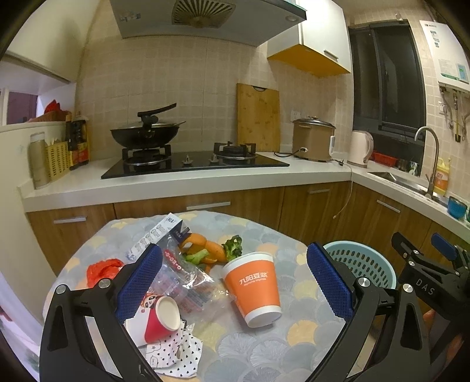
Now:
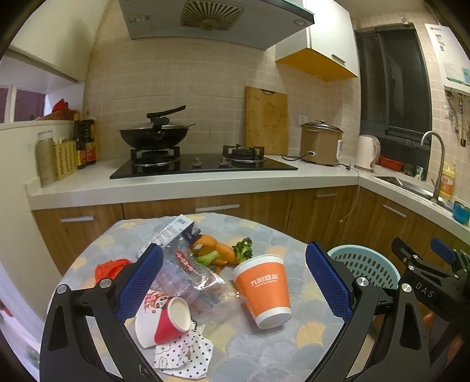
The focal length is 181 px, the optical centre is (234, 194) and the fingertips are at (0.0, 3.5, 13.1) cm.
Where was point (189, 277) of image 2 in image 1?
[178, 276]
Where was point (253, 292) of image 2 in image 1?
[243, 290]
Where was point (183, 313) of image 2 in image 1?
[172, 313]
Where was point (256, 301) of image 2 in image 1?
[246, 299]
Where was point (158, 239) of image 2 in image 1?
[147, 239]
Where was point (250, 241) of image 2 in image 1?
[239, 238]
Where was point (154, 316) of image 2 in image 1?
[143, 316]
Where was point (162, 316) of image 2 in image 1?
[151, 315]
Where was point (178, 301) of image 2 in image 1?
[167, 301]
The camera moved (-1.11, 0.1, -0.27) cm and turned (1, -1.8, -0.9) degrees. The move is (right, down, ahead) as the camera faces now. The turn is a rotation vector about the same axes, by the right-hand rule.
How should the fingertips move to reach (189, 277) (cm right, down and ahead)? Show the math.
Same point in image 1: (178, 276)
Lens distortion: too large to triangulate
Estimated depth ≈ 24.3 cm
Right of the camera ≈ -6.7 cm
Down from the camera ≈ 12.4 cm
From the fingertips = (right, down, depth) - fingertips = (-6.7, 12.4, 24.3) - (0.0, 3.5, 13.1) = (-6.7, 8.9, 11.2) cm
Would closing now pinch that exact spot? no
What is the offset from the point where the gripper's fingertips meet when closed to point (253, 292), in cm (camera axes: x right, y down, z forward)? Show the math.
Same point in image 1: (243, 290)
Lens distortion: too large to triangulate
Estimated depth ≈ 24.3 cm
Right of the camera ≈ 2.9 cm
Down from the camera ≈ 14.7 cm
From the fingertips = (right, down, depth) - fingertips = (2.9, 14.7, 24.3) - (0.0, 3.5, 13.1) = (2.9, 11.2, 11.2) cm
Would closing now pinch that exact spot? no
